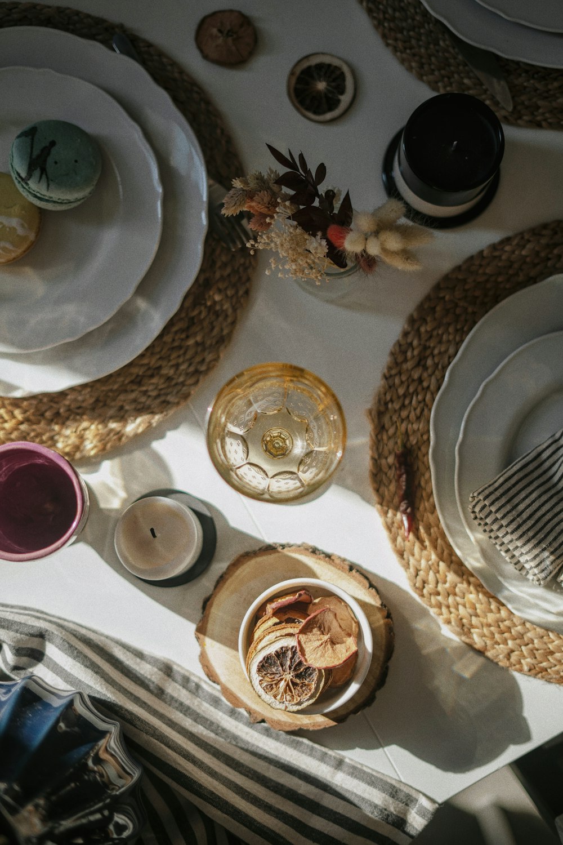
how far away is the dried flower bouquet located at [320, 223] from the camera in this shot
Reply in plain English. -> Along the camera's viewing axis, the dried flower bouquet located at [320, 223] is 54.5 cm out.
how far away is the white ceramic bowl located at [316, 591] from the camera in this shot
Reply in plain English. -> Along the camera's viewing axis, the white ceramic bowl located at [316, 591] is 61.2 cm out.
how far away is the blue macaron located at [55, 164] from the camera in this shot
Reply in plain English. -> Along the camera's viewing axis, the blue macaron located at [55, 164] is 57.0 cm out.
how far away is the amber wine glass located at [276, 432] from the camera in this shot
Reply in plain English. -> Along the camera's viewing axis, the amber wine glass located at [276, 432] is 63.0 cm out.
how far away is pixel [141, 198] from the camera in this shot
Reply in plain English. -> Along the camera's viewing axis, pixel [141, 198] is 59.7 cm out.
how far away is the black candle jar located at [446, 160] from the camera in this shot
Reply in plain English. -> Along the camera's viewing axis, the black candle jar located at [446, 160] is 57.4 cm out.
